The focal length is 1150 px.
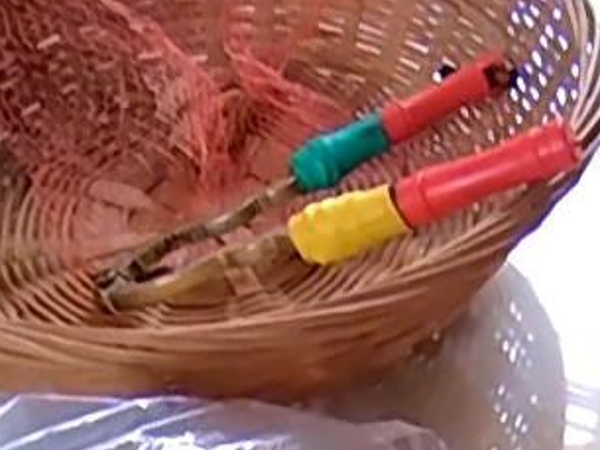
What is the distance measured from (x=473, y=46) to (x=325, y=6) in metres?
0.073

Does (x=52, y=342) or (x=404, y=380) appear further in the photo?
(x=404, y=380)

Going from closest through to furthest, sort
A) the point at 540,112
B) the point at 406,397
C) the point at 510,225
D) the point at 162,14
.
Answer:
the point at 510,225 < the point at 406,397 < the point at 540,112 < the point at 162,14

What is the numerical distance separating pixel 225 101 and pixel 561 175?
171 millimetres

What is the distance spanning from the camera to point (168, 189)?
43.5cm

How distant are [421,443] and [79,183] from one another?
0.631ft

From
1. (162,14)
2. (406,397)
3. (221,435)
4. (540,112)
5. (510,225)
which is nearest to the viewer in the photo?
(221,435)

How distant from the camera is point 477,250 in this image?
29.4 centimetres

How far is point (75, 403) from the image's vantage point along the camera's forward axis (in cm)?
24.7

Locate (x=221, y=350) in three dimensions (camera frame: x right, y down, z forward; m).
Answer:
(-0.019, 0.030, 0.273)

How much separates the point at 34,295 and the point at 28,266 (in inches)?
0.73

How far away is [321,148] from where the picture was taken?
401 mm

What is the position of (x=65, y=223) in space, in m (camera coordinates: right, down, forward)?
(-0.086, -0.001, 0.426)

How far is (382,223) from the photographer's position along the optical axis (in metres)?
0.321

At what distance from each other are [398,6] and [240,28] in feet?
0.235

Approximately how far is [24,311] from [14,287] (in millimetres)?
14

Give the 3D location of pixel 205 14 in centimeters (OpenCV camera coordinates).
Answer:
(-4.1, -9.1, 50.1)

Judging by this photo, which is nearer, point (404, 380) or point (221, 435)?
point (221, 435)

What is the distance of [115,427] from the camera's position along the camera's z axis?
249 mm

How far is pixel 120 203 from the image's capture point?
1.427 ft

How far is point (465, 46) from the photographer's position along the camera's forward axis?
1.480 feet

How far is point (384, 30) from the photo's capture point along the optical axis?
477mm

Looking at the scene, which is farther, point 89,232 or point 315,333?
point 89,232
